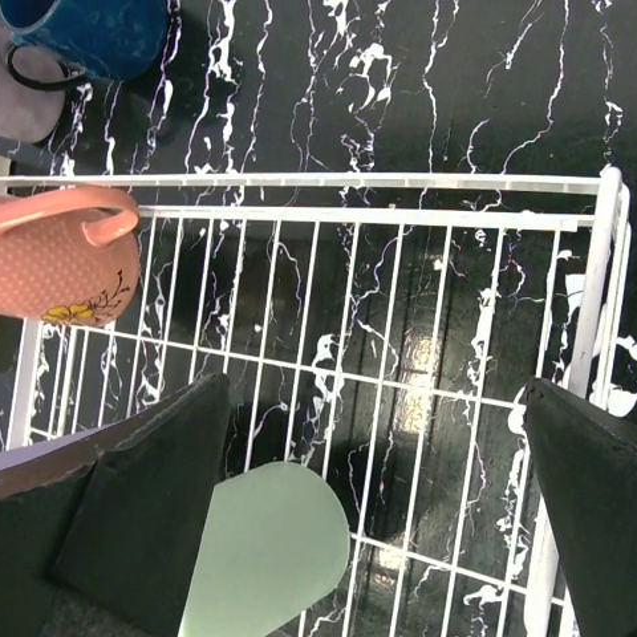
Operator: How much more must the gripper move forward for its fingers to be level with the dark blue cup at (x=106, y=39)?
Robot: 32.5 cm
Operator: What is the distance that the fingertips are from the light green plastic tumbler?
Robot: 12.3 cm
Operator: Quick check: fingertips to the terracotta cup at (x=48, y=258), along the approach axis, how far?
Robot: 14.1 cm
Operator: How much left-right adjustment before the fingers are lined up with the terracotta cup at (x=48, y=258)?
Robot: left: 19.0 cm
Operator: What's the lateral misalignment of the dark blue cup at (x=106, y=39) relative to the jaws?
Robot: left: 19.8 cm
